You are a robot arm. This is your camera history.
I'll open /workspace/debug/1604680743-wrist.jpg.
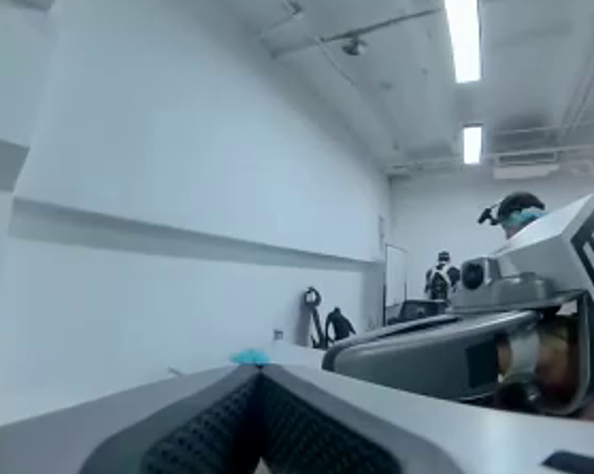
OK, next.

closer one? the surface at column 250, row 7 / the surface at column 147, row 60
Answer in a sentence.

Between the surface at column 250, row 7 and the surface at column 147, row 60, the one more in the foreground is the surface at column 147, row 60.

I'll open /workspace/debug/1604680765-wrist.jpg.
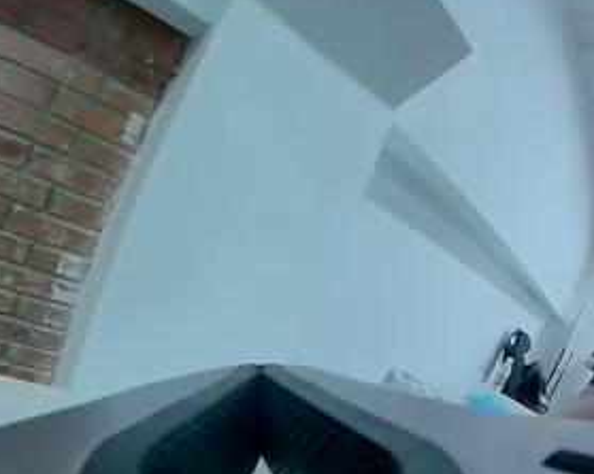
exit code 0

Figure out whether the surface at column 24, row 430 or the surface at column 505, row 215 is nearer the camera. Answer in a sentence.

Measured from the camera, the closer of the surface at column 505, row 215 and the surface at column 24, row 430 is the surface at column 24, row 430.

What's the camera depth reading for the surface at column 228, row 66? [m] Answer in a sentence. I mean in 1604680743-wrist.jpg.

The distance from the camera to the surface at column 228, row 66 is 1.94 m.

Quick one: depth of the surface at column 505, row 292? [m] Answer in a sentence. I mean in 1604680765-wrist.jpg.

The range from the camera to the surface at column 505, row 292 is 1.98 m.

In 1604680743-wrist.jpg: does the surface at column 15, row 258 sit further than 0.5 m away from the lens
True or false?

true

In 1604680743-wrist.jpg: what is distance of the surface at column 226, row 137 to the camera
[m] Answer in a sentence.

The camera's distance to the surface at column 226, row 137 comes out to 1.90 m.

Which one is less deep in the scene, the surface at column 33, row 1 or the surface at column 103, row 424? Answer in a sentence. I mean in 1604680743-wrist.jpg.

Of the two, the surface at column 33, row 1 and the surface at column 103, row 424, the one nearest the camera is the surface at column 103, row 424.

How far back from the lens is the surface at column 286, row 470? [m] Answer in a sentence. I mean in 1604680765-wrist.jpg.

The distance between the lens and the surface at column 286, row 470 is 0.09 m.

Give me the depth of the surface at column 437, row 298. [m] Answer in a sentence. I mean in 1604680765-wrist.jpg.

The surface at column 437, row 298 lies at roughly 1.37 m from the camera.

